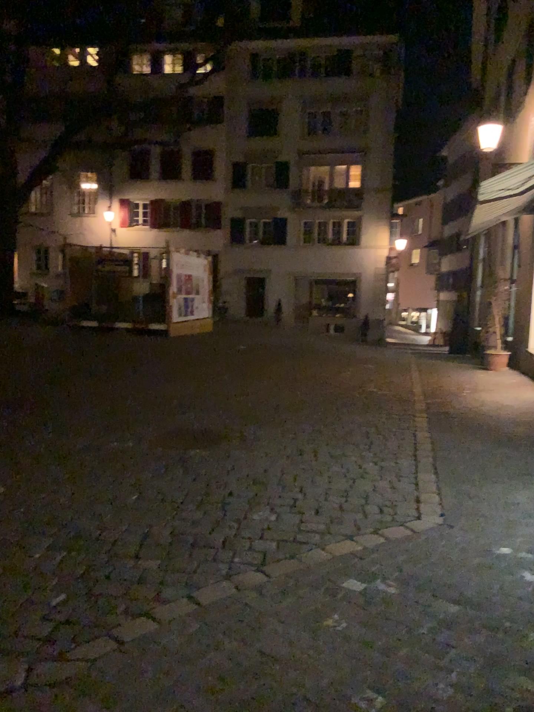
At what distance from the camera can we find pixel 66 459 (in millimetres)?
4656

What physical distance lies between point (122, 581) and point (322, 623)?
1.01m

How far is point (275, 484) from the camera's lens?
4.26m

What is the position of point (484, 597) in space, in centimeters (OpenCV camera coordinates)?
(100, 115, 272)

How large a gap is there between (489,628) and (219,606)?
45.8 inches

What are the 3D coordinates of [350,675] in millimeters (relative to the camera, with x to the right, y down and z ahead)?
(315, 1222, 2203)

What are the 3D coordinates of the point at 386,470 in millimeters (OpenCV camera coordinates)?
(930, 939, 4551)

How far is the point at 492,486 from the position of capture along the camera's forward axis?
4160mm

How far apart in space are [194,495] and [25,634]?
1664 mm

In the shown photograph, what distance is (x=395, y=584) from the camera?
2854 mm

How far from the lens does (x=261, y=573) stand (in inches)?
116

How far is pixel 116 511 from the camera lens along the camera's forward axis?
371 centimetres

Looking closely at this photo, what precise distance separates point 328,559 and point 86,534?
4.55 ft

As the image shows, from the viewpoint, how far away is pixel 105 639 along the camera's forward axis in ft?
7.93

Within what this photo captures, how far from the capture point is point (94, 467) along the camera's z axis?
4492mm

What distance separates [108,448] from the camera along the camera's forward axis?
4984mm
